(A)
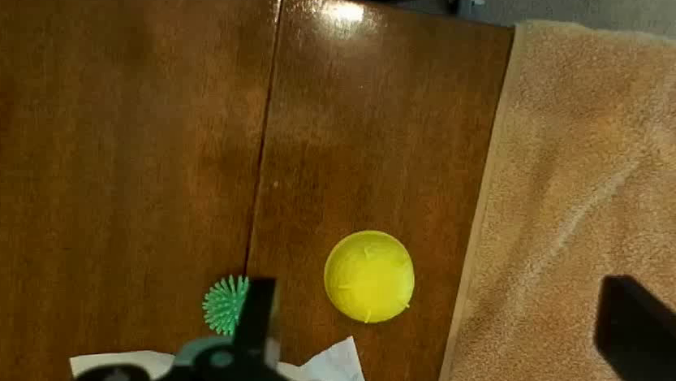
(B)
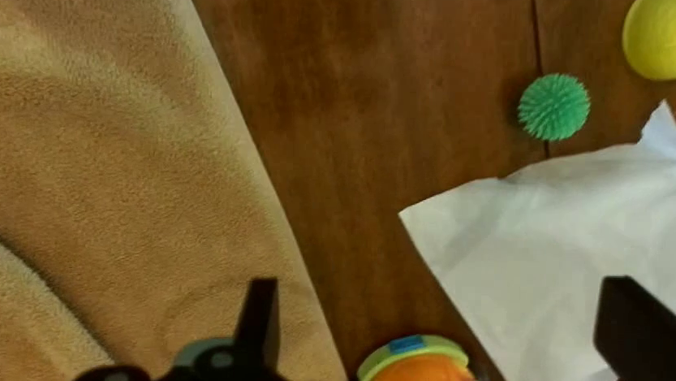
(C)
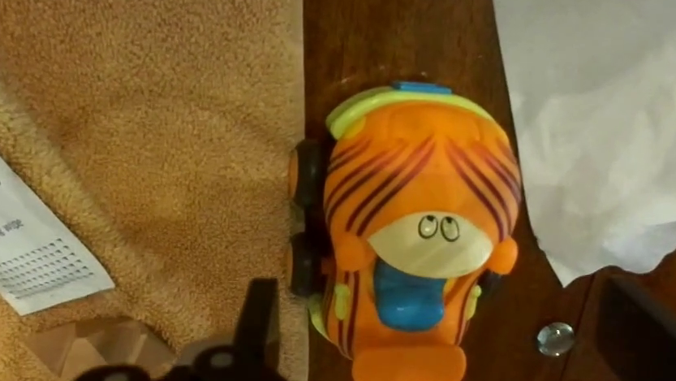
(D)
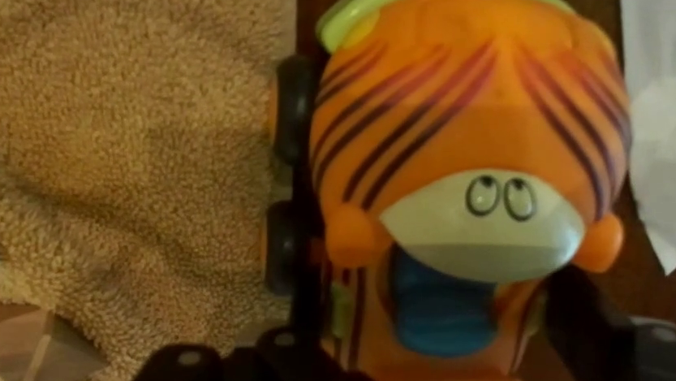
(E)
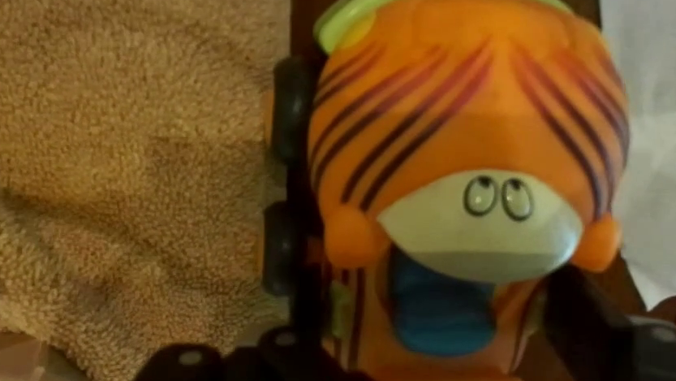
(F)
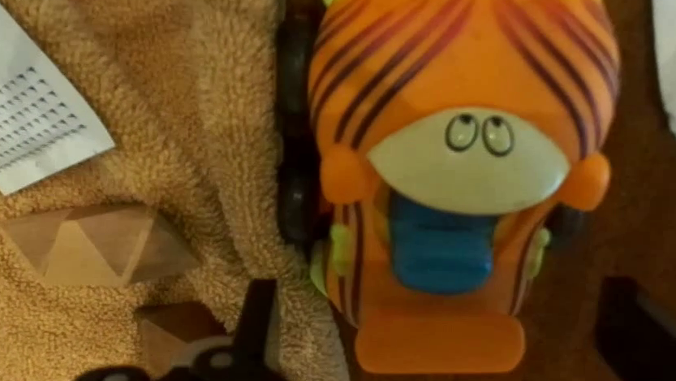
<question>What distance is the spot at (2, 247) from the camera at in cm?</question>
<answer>20.6</answer>
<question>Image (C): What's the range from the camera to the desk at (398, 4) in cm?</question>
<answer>24.5</answer>
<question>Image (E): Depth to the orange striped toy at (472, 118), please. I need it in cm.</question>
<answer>12.3</answer>
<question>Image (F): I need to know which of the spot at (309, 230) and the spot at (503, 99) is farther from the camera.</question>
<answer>spot at (309, 230)</answer>
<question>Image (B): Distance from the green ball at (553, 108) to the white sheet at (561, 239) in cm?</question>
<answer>8.6</answer>
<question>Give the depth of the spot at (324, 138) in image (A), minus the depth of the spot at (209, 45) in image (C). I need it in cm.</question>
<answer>14.8</answer>
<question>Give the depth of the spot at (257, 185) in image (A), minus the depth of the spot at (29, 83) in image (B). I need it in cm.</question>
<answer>5.4</answer>
